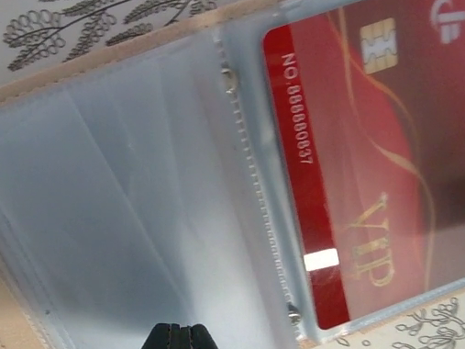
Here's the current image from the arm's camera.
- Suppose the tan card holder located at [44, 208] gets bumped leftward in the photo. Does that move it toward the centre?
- No.
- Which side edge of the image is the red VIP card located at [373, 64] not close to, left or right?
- Left.
